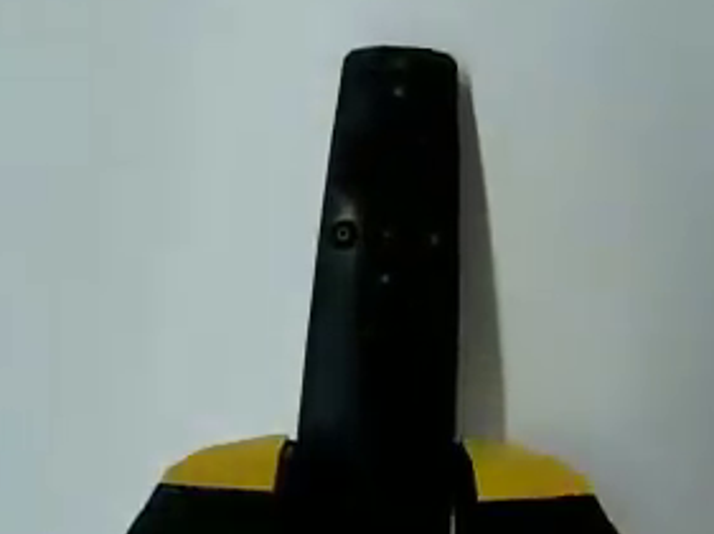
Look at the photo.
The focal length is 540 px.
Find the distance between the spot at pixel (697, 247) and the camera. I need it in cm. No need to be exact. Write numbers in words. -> fourteen centimetres
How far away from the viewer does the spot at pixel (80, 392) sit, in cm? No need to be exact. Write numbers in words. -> nineteen centimetres
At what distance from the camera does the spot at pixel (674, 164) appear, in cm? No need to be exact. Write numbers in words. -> fifteen centimetres
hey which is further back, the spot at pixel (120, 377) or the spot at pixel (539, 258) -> the spot at pixel (120, 377)
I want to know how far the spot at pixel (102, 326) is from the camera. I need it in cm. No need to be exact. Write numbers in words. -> nineteen centimetres
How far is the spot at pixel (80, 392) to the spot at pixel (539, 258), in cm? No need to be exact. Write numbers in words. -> eighteen centimetres
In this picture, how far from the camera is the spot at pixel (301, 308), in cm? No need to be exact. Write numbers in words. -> seventeen centimetres
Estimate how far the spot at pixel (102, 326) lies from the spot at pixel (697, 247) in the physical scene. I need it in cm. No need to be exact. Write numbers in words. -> twenty-one centimetres
